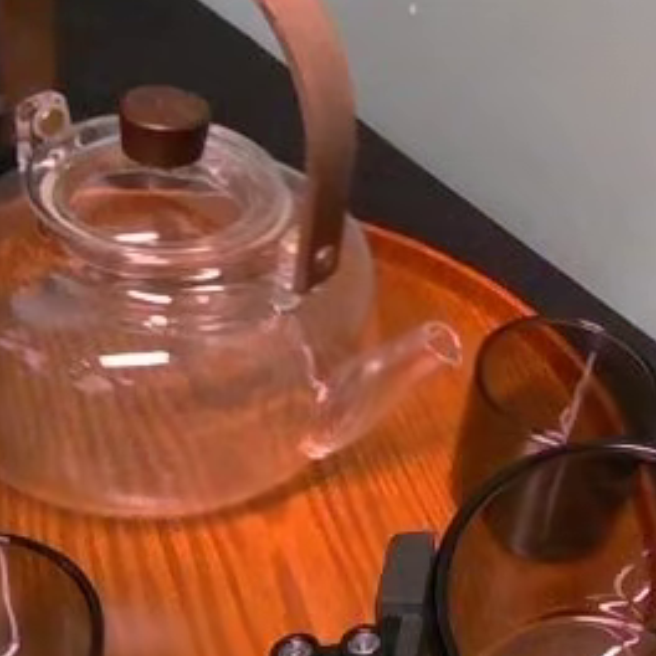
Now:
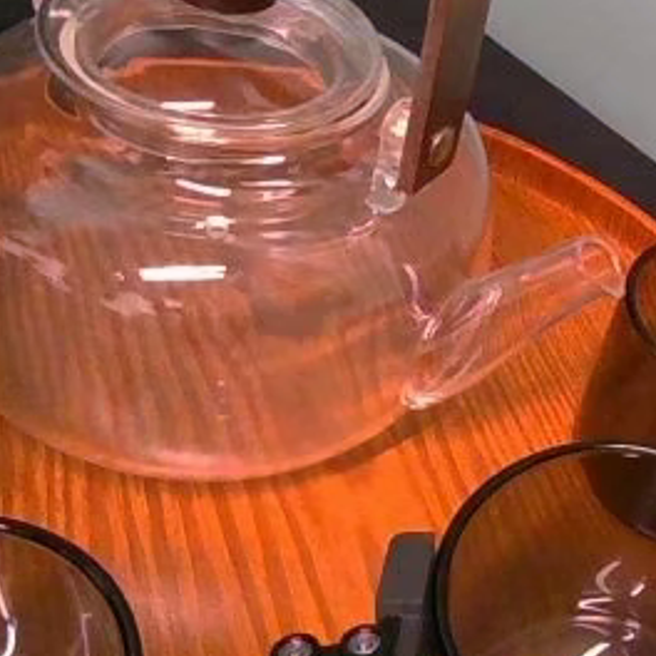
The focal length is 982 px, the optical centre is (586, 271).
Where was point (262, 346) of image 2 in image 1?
[198, 414]
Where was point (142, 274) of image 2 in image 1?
[103, 361]
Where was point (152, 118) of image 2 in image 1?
[110, 247]
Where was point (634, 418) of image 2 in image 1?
[488, 459]
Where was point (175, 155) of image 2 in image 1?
[127, 272]
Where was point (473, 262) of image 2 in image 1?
[361, 341]
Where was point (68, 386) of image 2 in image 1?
[46, 448]
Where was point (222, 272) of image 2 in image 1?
[166, 358]
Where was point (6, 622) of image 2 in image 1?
[5, 616]
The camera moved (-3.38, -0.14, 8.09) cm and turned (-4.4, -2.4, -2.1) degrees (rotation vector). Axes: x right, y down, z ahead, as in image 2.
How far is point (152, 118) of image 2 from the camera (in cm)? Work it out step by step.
Same point in image 1: (110, 247)
Lens distortion: small
Without the rotation = (110, 247) rotated by (4.4, 2.4, 2.1) degrees = (160, 156)
Parallax in y = 156 - 118 = 38 px
Pixels from centre = 156 - 271 = -115 px
Depth = (focal length * move down - pixels from centre * move ahead) / parallax = (982 * (-0.14) - (-115) * 8.09) / 38 = (-137.48 - (-930.35)) / 38 = 792.87 / 38 = 20.9 cm
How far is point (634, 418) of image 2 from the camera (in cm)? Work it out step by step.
Same point in image 1: (488, 459)
Lens distortion: small
Without the rotation = (488, 459) rotated by (4.4, 2.4, 2.1) degrees = (525, 378)
Parallax in x = 525 - 634 = -109 px
Pixels from centre = 525 - 586 = -61 px
Depth = (focal length * move right - pixels from centre * move ahead) / parallax = (982 * (-3.38) - (-61) * 8.09) / (-109) = (-3319.16 - (-493.49)) / (-109) = -2825.67 / (-109) = 25.9 cm
